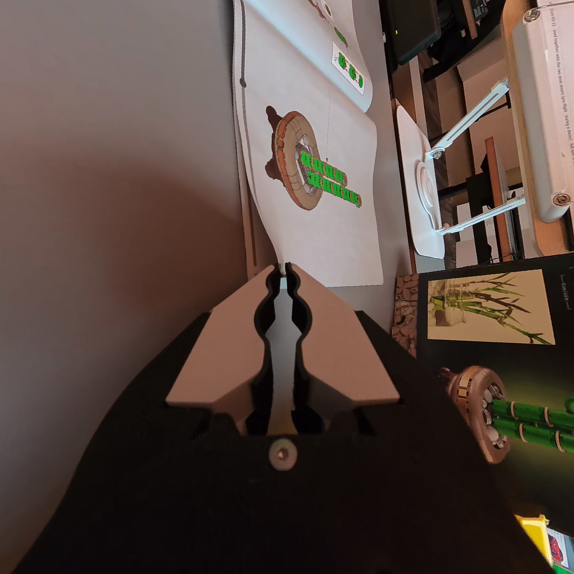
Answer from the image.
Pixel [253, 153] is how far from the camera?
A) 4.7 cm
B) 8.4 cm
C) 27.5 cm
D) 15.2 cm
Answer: D)
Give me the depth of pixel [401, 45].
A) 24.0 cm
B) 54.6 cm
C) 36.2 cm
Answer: C)
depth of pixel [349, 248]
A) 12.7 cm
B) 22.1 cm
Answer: B)
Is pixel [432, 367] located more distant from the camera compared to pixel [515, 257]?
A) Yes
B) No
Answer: B)
